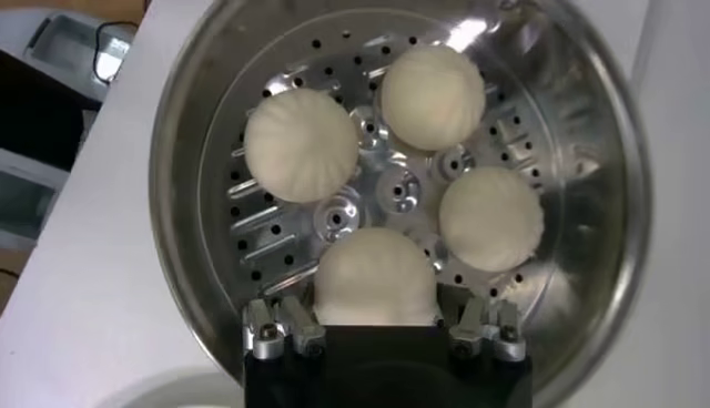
Prompt: Could you estimate how far the spot at 622,379 is from the camera? No need to be exact. Reply in plain English.
Response: Roughly 41 cm.

Prompt: Need depth of the spot at 151,335 from the camera. No need to be exact. Reply in plain English.
Response: It's about 37 cm away.

Prompt: Range to the spot at 658,186? No need to be exact. Reply in plain English.
Response: I'd say 43 cm.

Prompt: Work out which of the spot at 50,203 and the spot at 658,349 is closer to the camera. Reply in plain English.
Response: The spot at 658,349 is in front.

Prompt: What distance separates the spot at 193,196 from the camera? No need to be exact. Reply in plain English.
Response: About 21 cm from the camera.

